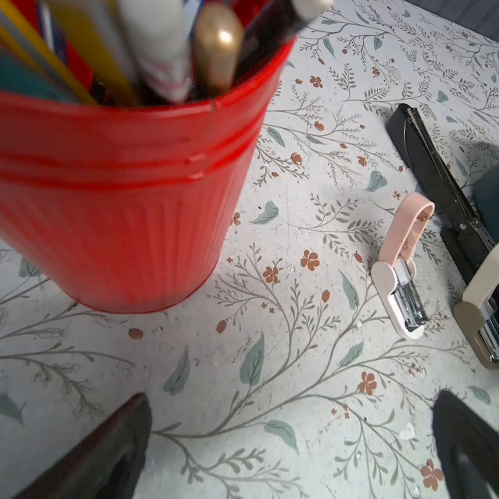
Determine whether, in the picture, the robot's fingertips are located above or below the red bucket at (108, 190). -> Below
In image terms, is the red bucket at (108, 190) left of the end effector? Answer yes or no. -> Yes
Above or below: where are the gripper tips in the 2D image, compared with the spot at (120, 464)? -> Above
